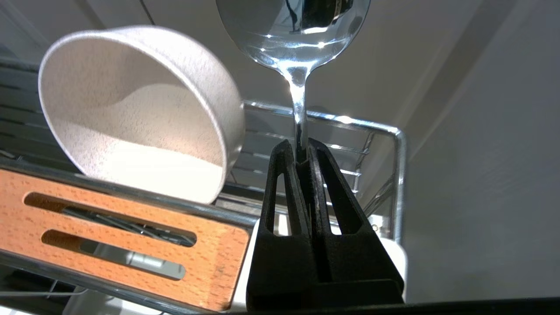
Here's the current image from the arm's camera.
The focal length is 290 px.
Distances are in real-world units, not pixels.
Operator: So how far is the spot at (76, 206) from the spot at (80, 98)? A rough figure will do.
Robot: 3 inches
Operator: So how far is the spot at (154, 80) from the spot at (74, 241)? A rough figure will do.
Robot: 5 inches
Operator: So how far is the spot at (77, 213) from the spot at (134, 70)? A rough figure will do.
Robot: 4 inches
Operator: the depth at the spot at (76, 206)? A rough figure will do.
Robot: 7 inches
Operator: Is the spot at (154, 80) less than 20 inches out from the lens? Yes or no?
Robot: yes
